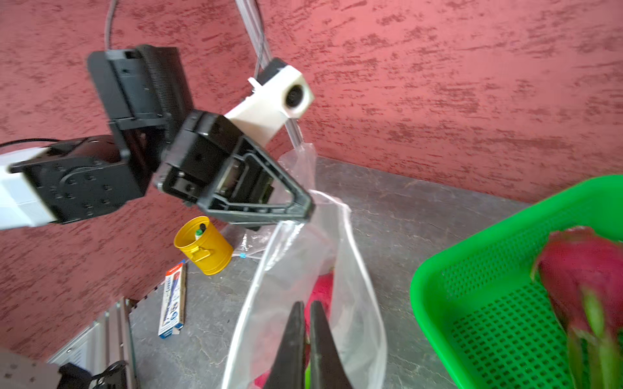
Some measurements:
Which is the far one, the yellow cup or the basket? Comparing how far the yellow cup and the basket are from the camera, the farther is the yellow cup.
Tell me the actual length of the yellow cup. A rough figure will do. The object referred to as the yellow cup is roughly 0.15 m long.
